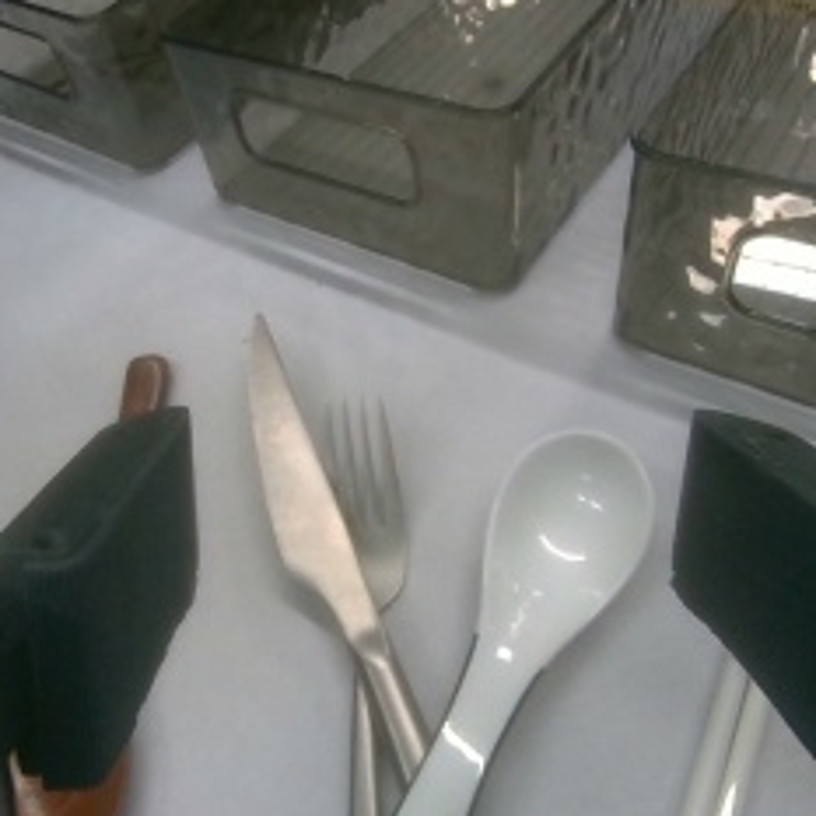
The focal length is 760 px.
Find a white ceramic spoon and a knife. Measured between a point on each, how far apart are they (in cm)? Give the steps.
White ceramic spoon: at (576, 506), depth ≈ 21.2 cm
Knife: at (313, 537), depth ≈ 21.7 cm
Gap across the image ≈ 7.4 cm
Depth gap = 21.7 - 21.2 = 0.5 cm
Distance = √(gap across the image² + depth gap²) = √(7.4² + 0.5²) = 7.4 cm
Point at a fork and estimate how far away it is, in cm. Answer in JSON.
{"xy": [358, 443], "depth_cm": 25.2}
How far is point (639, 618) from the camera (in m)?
0.203
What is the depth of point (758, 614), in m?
0.083
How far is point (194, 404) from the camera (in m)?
0.273
